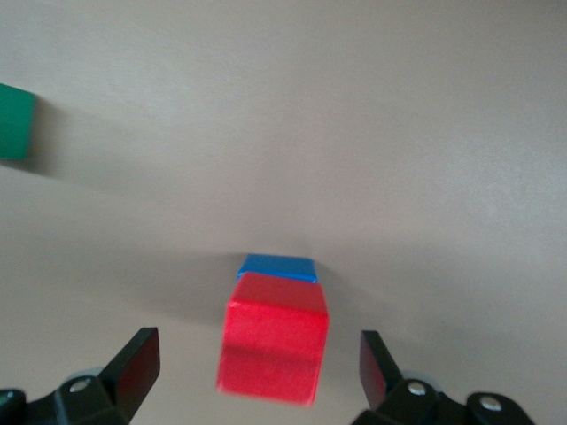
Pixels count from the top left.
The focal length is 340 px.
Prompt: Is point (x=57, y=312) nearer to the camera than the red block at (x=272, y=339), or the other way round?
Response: red block at (x=272, y=339)

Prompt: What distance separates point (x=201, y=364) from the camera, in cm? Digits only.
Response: 26.9

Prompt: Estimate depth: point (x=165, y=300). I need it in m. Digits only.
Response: 0.264

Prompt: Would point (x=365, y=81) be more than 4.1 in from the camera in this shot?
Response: yes

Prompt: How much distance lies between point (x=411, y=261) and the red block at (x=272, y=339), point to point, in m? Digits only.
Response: 0.140

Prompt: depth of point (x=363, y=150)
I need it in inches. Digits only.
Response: 9.8

